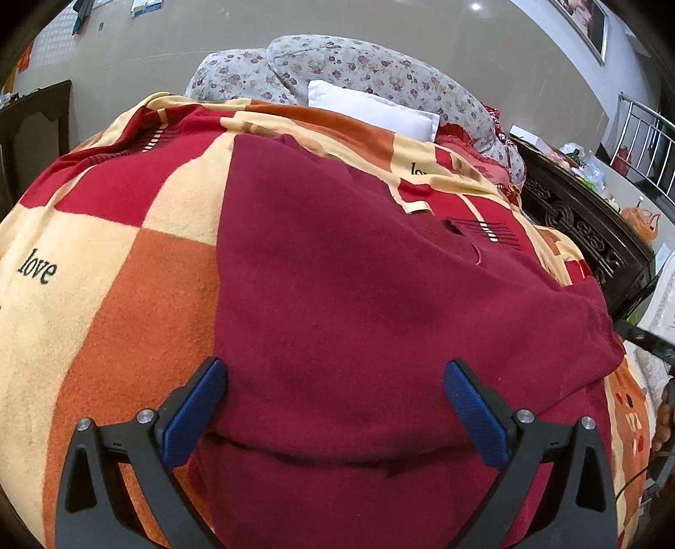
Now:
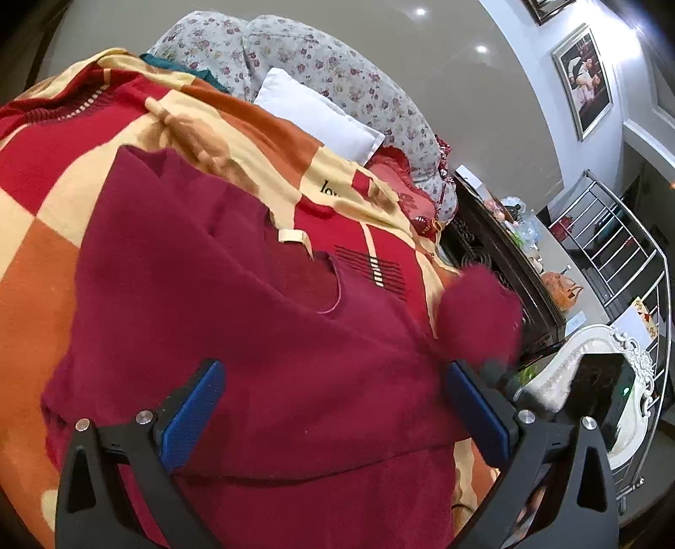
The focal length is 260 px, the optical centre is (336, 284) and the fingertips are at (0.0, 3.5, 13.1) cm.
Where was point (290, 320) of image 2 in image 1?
[454, 272]
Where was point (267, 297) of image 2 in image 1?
[428, 252]
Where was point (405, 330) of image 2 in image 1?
[538, 275]
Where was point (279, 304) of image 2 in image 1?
[441, 258]
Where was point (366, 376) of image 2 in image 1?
[532, 319]
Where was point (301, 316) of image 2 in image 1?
[463, 267]
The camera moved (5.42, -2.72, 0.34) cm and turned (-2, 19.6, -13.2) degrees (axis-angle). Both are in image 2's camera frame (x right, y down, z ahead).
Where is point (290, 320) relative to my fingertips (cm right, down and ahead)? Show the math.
Same point in image 1: (454, 272)
Lens distortion: too large to triangulate
Estimated depth ≈ 17.2 cm
Right of the camera = (x − centre x) × depth ÷ focal length = (290 − 336) × 17.2 ÷ 260 = -3.0 cm
Down from the camera = (y − centre y) × depth ÷ focal length = (320 − 284) × 17.2 ÷ 260 = 2.4 cm
From the fingertips = (right, down, depth) − fingertips = (-3.0, 2.4, 17.2) − (0.0, 3.5, 13.1) = (-3.0, -1.1, 4.1) cm
Would the fingertips close on that exact spot? no
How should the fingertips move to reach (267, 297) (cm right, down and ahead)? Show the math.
Same point in image 1: (428, 252)
Lens distortion: too large to triangulate
Estimated depth ≈ 15.9 cm
Right of the camera = (x − centre x) × depth ÷ focal length = (267 − 336) × 15.9 ÷ 260 = -4.2 cm
Down from the camera = (y − centre y) × depth ÷ focal length = (297 − 284) × 15.9 ÷ 260 = 0.8 cm
From the fingertips = (right, down, depth) − fingertips = (-4.2, 0.8, 15.9) − (0.0, 3.5, 13.1) = (-4.2, -2.7, 2.8) cm
Would the fingertips close on that exact spot? no
